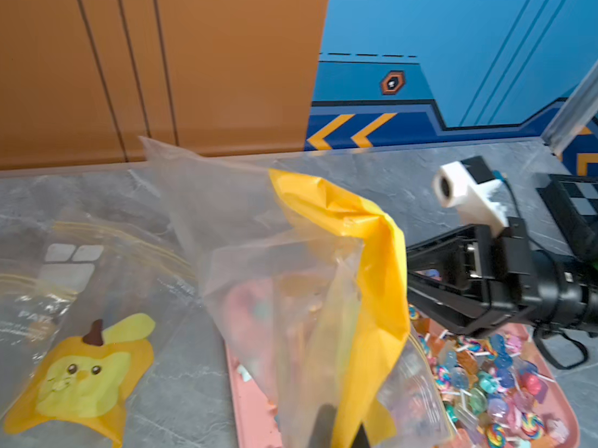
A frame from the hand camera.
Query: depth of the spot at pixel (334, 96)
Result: Roughly 57 cm.
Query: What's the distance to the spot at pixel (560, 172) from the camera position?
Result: Its depth is about 68 cm.
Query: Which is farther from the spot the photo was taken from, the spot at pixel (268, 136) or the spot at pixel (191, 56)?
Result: Probably the spot at pixel (268, 136).
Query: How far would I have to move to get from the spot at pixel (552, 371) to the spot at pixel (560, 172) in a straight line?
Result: Roughly 42 cm.
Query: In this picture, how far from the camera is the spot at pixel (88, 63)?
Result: Its depth is about 46 cm.
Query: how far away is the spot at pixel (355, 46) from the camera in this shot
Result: Roughly 52 cm.
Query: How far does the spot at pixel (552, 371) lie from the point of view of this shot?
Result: 45 cm from the camera.
